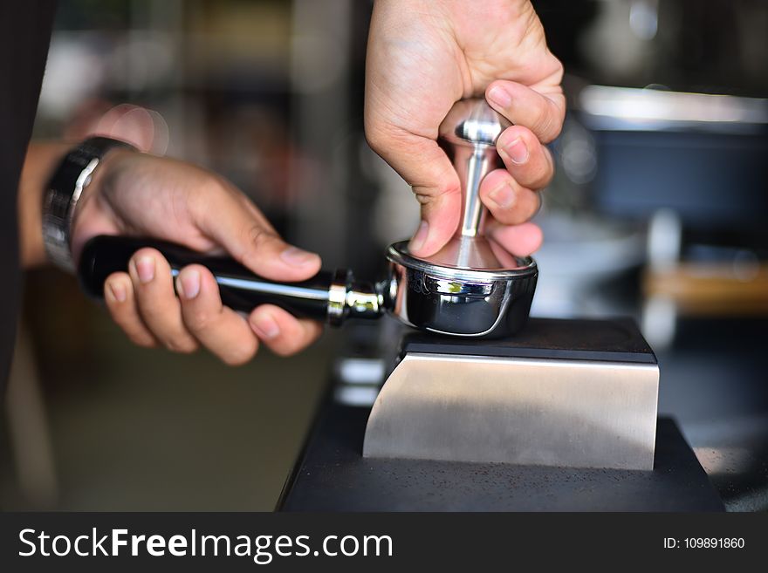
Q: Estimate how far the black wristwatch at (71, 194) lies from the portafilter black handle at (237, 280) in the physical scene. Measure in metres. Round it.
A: Close to 0.15 m.
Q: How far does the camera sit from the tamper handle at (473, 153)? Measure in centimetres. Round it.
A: 58 cm or so.
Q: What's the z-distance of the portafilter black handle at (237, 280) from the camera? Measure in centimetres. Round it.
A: It's 61 cm away.
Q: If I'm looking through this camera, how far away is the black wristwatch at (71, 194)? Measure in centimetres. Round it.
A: I'd estimate 72 cm.
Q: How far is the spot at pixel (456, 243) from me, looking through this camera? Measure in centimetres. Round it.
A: I'd say 57 cm.
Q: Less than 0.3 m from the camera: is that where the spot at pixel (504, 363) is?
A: no
